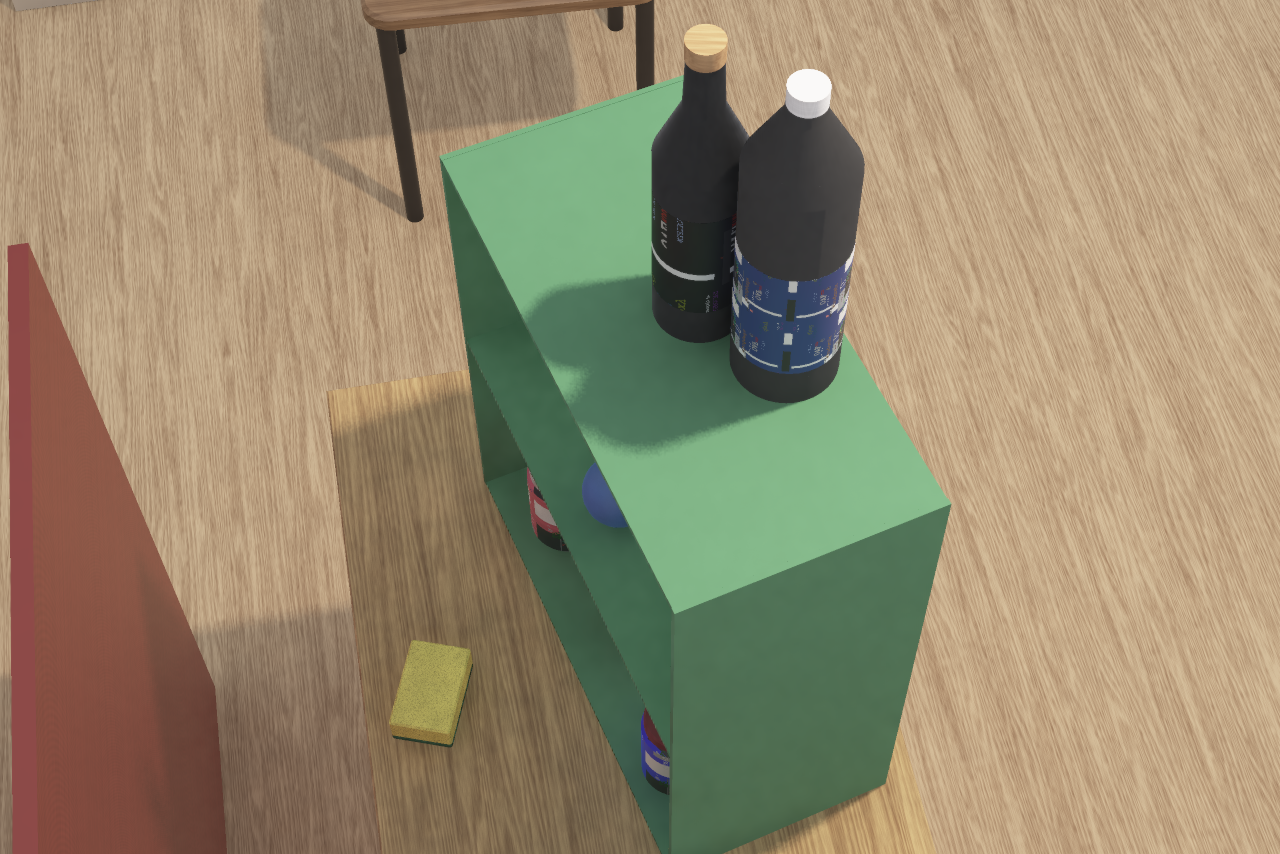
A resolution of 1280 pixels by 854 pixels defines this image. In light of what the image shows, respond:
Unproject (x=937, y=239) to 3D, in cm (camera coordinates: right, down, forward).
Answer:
(47.9, -30.2, 317.1)

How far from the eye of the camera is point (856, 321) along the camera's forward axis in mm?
3081

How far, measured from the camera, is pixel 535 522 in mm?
2054

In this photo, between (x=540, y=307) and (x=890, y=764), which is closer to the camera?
(x=540, y=307)

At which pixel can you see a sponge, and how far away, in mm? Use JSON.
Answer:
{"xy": [431, 693], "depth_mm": 1952}

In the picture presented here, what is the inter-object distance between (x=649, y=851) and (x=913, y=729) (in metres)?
0.878

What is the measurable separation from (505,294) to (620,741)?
0.458m

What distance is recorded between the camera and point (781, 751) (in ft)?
5.736

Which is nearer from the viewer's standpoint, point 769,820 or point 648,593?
point 648,593

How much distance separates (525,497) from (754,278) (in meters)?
0.730

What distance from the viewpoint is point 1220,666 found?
2.743 metres

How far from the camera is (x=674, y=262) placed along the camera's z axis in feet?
4.937

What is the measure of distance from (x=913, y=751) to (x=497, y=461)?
87.7cm

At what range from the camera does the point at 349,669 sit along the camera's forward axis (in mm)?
2751

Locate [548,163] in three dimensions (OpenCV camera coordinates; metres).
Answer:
(-0.079, -0.226, 1.689)

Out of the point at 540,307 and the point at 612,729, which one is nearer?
the point at 540,307

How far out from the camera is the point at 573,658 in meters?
2.005

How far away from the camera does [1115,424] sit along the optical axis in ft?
9.743
